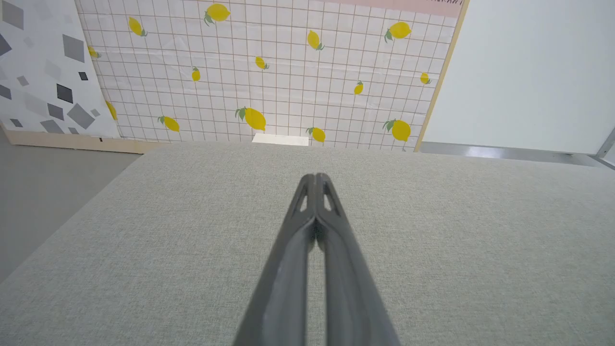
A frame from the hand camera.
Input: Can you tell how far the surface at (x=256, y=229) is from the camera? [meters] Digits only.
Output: 0.261
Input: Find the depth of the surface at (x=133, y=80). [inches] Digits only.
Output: 33.7
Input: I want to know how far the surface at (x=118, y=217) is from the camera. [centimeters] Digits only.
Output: 27.0
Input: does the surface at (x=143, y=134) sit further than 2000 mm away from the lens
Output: no
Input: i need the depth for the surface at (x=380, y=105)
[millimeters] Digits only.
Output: 907
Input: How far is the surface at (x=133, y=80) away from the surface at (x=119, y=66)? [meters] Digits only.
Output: 0.063
